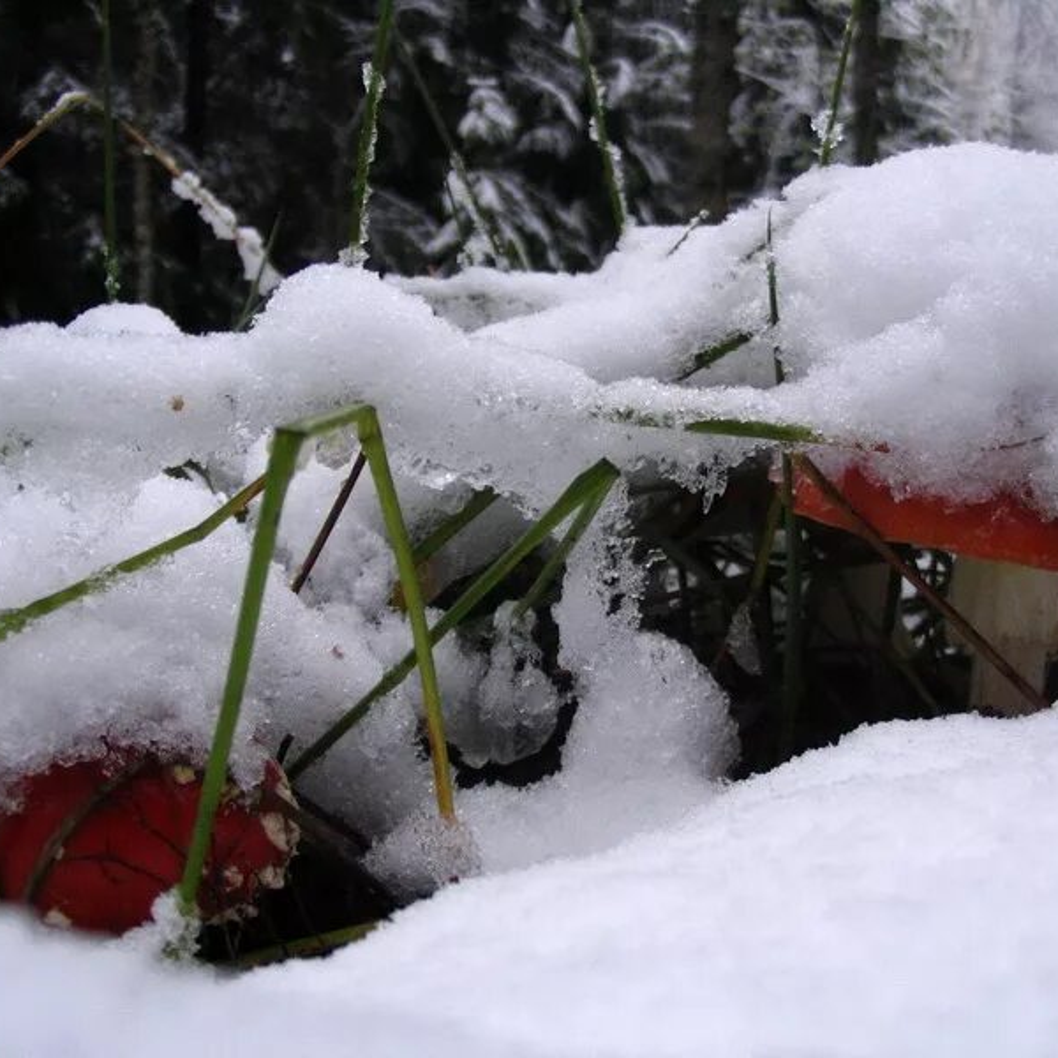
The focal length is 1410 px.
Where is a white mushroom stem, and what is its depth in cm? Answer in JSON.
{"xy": [1011, 626], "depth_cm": 38.0}
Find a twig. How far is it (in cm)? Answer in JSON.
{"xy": [917, 582], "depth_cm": 33.1}
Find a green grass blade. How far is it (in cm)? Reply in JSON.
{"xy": [789, 561], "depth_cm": 34.3}
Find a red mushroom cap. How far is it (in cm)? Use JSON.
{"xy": [1005, 531], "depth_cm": 31.7}
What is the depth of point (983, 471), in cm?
31.9
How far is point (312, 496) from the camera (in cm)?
37.3
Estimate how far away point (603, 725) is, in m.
0.321
